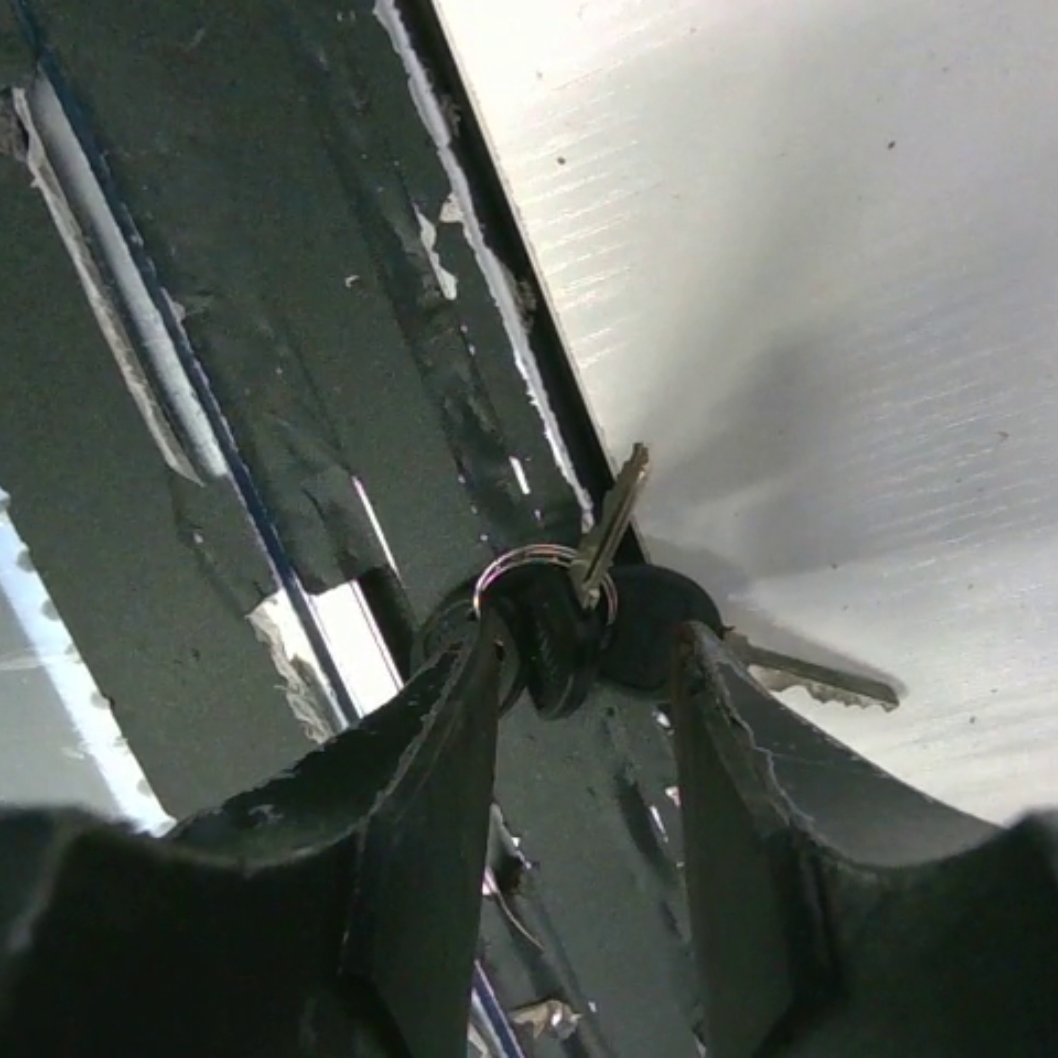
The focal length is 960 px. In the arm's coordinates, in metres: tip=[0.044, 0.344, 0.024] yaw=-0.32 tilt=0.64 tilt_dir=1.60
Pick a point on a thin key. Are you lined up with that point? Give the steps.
Thin key: pixel (600, 541)
Spot straight below the gripper: (599, 614)
Gap right in the picture ≈ 0.000 m
Gap up in the picture ≈ 0.013 m
Picture right, in the arm's axes = (cos(yaw), sin(yaw)) = (cos(-0.32), sin(-0.32)) = (0.949, -0.315)
Picture up, in the arm's axes = (-sin(yaw), cos(yaw)) = (0.315, 0.949)
Move = gap right × picture right + gap up × picture up = 0.000 × (0.949, -0.315) + 0.013 × (0.315, 0.949) = (0.004, 0.012) m
Target = tip + move = (0.044, 0.344) + (0.004, 0.012) = (0.048, 0.356) m
Length of the move = √(0.004² + 0.012²) = 0.013 m
Lined up (within 0.02 m)? 0.013 < 0.02, so yes
